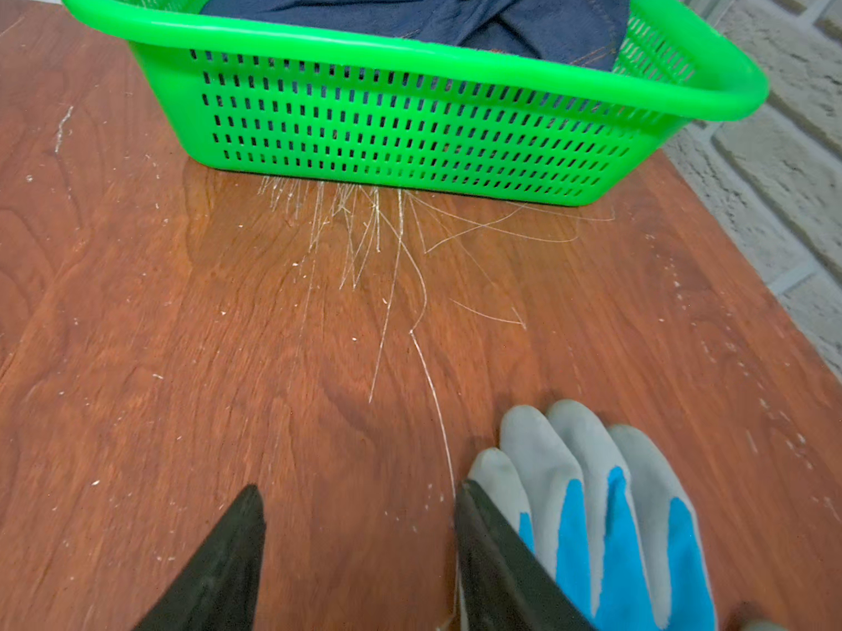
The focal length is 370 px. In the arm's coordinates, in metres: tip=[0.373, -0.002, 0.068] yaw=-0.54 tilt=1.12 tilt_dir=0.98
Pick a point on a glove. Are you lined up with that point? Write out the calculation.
Glove: at (597, 485)
Spot straight below the gripper: (354, 538)
Offset right in the image ≈ 0.092 m
Offset up in the image ≈ 0.016 m
Image right, in the arm's axes = (cos(yaw), sin(yaw)) = (cos(-0.54), sin(-0.54)) = (0.858, -0.514)
Image up, in the arm's axes = (-sin(yaw), cos(yaw)) = (0.514, 0.858)
Move = offset right * image right + offset up * image up = 0.092 * (0.858, -0.514) + 0.016 * (0.514, 0.858) = (0.087, -0.034) m
Goal = tip + move = (0.373, -0.002) + (0.087, -0.034) = (0.460, -0.036) m
Distance to move = sqrt(0.087^2 + (-0.034)^2) = 0.093 m
Lined up (within 0.02 m)? 0.093 >= 0.02, so no
